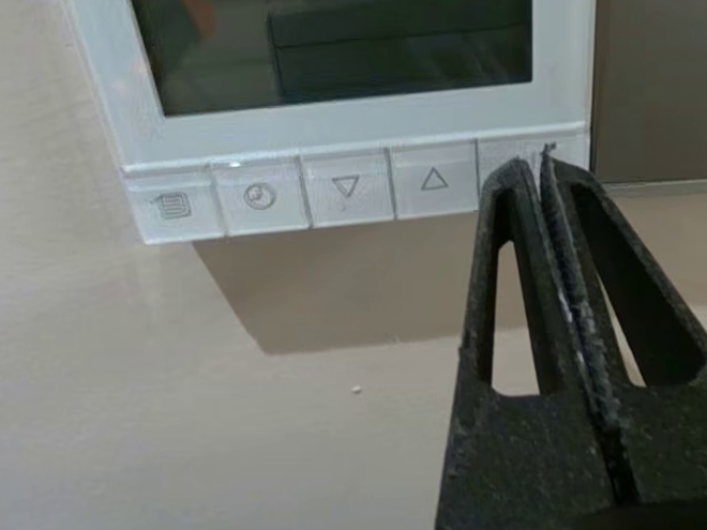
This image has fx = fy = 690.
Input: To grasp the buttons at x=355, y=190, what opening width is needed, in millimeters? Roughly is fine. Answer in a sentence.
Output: I'd put it at 15 millimeters.
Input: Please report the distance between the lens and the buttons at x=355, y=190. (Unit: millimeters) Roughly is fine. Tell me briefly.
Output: Roughly 124 millimeters from the viewpoint.
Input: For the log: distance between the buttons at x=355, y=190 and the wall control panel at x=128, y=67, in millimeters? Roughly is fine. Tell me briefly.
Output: About 42 millimeters, straight-line.
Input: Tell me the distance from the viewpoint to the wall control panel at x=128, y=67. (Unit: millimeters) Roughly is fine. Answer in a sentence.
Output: The camera is 110 millimeters from the wall control panel at x=128, y=67.
